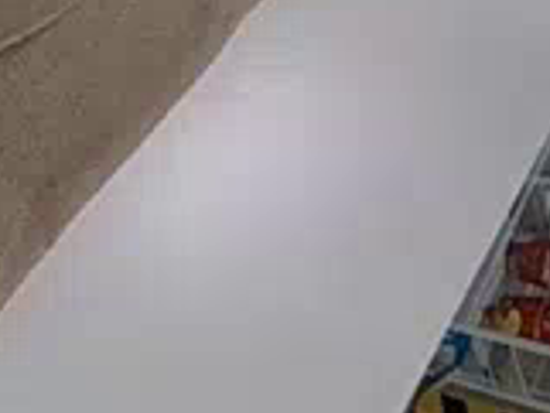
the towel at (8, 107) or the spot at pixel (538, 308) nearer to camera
the towel at (8, 107)
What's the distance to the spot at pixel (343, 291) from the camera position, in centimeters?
52.3 cm
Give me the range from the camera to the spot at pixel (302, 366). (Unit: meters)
0.497 m
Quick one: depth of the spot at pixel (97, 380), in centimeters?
35.9 cm
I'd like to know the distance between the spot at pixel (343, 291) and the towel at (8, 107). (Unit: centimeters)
30.1 cm
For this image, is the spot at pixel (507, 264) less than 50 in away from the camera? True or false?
false
